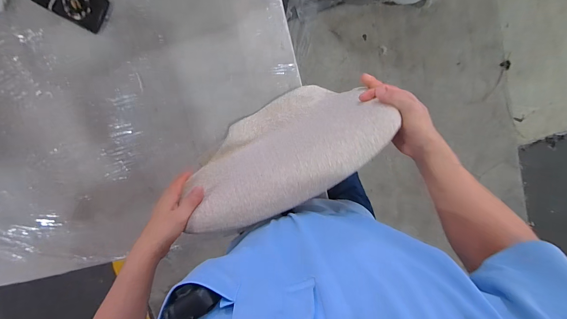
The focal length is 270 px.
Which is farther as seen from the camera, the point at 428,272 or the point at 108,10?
the point at 108,10

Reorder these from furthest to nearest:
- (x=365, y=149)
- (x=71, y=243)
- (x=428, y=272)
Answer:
(x=71, y=243)
(x=365, y=149)
(x=428, y=272)

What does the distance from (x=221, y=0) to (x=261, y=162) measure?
1.221ft

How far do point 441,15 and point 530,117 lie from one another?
0.662 meters

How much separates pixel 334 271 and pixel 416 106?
0.999ft

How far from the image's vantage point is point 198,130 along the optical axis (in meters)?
0.620

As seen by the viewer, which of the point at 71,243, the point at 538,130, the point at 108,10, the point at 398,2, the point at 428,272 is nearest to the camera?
the point at 428,272

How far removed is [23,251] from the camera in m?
0.674

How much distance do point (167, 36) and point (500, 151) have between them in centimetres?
155.9

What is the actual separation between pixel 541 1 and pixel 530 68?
29.6 cm

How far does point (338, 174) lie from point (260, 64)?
0.323m

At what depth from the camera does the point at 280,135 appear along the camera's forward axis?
1.729ft

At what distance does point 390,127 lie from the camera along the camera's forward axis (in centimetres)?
41.9

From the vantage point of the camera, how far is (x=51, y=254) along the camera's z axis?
2.175 ft

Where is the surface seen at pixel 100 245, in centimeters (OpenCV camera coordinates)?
(-44.6, 20.9, 64.8)

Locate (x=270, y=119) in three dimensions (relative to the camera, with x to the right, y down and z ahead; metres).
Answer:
(-0.029, -0.088, 0.586)

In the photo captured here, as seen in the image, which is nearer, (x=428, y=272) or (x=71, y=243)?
(x=428, y=272)

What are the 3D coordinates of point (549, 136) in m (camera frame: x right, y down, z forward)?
(1.314, -0.113, 1.314)

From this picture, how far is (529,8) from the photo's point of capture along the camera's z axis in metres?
1.244

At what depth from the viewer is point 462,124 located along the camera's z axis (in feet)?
4.501

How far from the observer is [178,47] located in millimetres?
592

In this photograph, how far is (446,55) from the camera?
129.8 cm

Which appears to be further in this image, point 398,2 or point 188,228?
point 398,2
